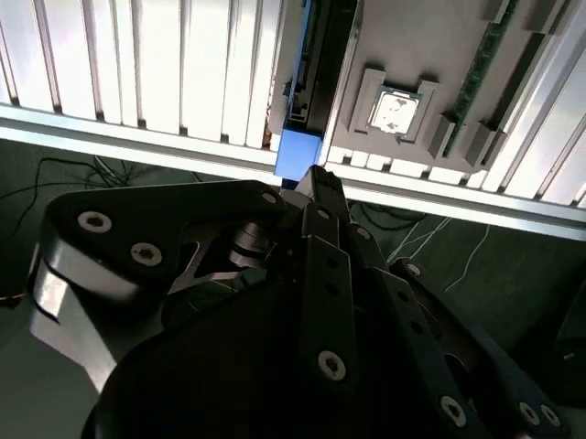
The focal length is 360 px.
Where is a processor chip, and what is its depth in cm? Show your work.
Pixel: (396, 107)
Edge pixels: (387, 133), (400, 90)
Size in pixels = √((400 − 387)² + (133 − 90)²) = 45 px
Real size ≈ 3.6 cm
Depth = focal length × real size / size in pixels = 360 × 3.6 / 45 = 28.8 cm
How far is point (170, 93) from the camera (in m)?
0.33
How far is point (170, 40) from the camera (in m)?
0.30
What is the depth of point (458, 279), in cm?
155.5
